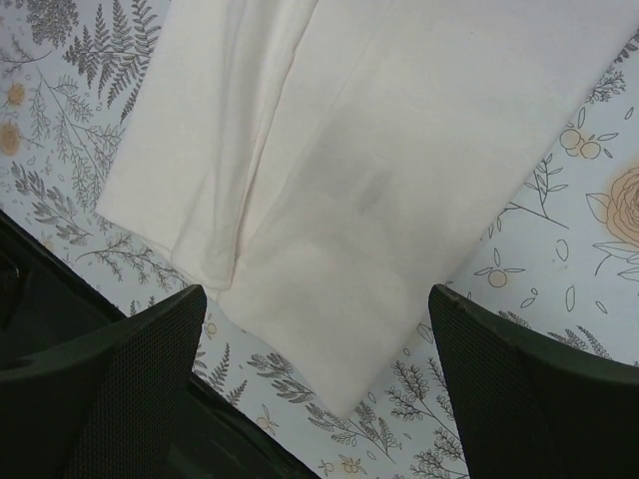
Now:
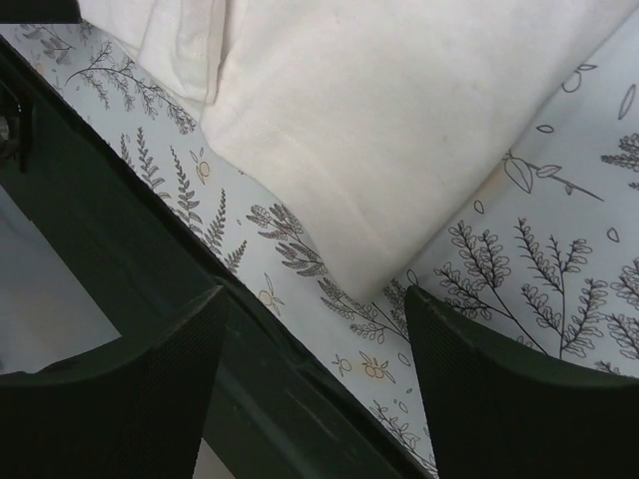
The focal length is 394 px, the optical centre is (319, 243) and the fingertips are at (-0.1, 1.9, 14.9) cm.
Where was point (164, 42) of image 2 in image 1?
[195, 251]
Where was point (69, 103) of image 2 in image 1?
[77, 273]
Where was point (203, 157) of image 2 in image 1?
[210, 320]
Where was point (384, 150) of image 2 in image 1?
[361, 310]
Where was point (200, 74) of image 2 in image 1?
[223, 273]
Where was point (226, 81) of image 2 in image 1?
[237, 275]
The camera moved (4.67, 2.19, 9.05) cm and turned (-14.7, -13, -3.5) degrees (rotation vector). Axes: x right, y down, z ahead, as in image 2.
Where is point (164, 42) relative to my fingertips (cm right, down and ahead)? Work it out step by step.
In image 1: (195, 251)
Lens distortion: small
Without the rotation = (195, 251) rotated by (14.7, 13, 3.5) degrees = (289, 145)
Shift in x = 289 - 164 = 125 px
Pixels from centre = 289 - 319 = -30 px
Depth = (focal length * move right - pixels from centre * move ahead) / shift = (394 * 4.67 - (-30) * 9.05) / 125 = (1839.98 - (-271.5)) / 125 = 2111.48 / 125 = 16.9 cm
Right of the camera: about -6.8 cm
Down from the camera: about -8.8 cm
Offset = (right, down, depth) - fingertips = (-6.8, -8.8, 16.9) - (-0.1, 1.9, 14.9) = (-6.7, -10.7, 2.0) cm
Is that point where the fingertips would close? no
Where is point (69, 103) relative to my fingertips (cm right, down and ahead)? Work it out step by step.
In image 1: (77, 273)
Lens distortion: small
Without the rotation = (77, 273) rotated by (14.7, 13, 3.5) degrees = (186, 162)
Shift in x = 186 - 69 = 117 px
Pixels from centre = 186 - 319 = -133 px
Depth = (focal length * move right - pixels from centre * move ahead) / shift = (394 * 4.67 - (-133) * 9.05) / 117 = (1839.98 - (-1203.65)) / 117 = 3043.63 / 117 = 26.0 cm
Right of the camera: about -16.8 cm
Down from the camera: about -9.4 cm
Offset = (right, down, depth) - fingertips = (-16.8, -9.4, 26.0) - (-0.1, 1.9, 14.9) = (-16.7, -11.3, 11.1) cm
Is that point where the fingertips would close? no
